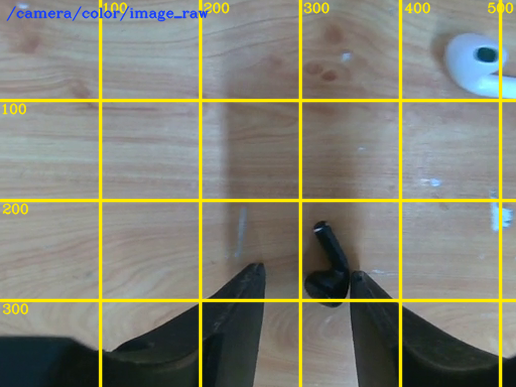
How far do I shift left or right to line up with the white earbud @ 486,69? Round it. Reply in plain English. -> Estimate: 5cm to the right.
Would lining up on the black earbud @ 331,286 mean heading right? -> Yes.
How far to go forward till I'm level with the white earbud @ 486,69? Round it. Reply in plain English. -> I'd say 2cm.
